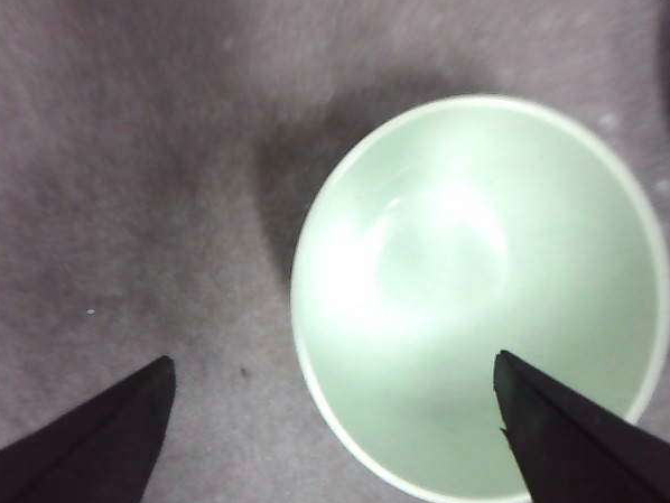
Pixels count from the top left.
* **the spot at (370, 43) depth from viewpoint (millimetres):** 223
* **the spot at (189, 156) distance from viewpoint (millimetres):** 207
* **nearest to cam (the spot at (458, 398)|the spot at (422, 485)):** spot at (422, 485)
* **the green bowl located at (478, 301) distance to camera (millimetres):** 219
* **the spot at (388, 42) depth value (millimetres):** 225
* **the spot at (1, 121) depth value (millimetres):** 193
